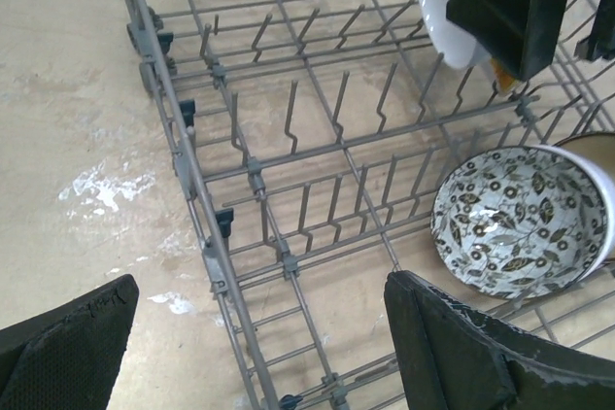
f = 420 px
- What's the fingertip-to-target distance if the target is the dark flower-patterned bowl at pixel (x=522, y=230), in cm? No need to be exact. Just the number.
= 28
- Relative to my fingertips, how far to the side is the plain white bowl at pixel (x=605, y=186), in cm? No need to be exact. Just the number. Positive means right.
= 22
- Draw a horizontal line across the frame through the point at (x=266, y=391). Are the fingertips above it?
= yes
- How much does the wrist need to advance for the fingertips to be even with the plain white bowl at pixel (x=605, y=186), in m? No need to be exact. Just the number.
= 0.12
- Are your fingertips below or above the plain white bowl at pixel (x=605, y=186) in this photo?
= below
